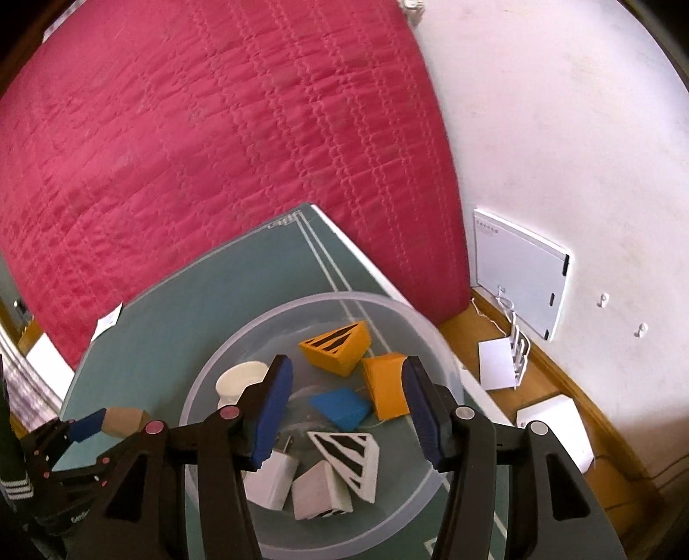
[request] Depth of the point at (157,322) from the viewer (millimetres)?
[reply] 424 mm
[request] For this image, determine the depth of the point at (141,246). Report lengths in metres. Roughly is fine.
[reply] 0.59 m
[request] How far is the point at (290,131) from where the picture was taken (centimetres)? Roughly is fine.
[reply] 59 cm
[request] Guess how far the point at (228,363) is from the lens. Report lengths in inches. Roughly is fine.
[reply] 9 in
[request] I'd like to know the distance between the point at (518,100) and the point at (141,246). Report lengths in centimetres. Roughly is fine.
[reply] 107 cm
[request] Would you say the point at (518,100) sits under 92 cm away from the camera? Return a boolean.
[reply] True
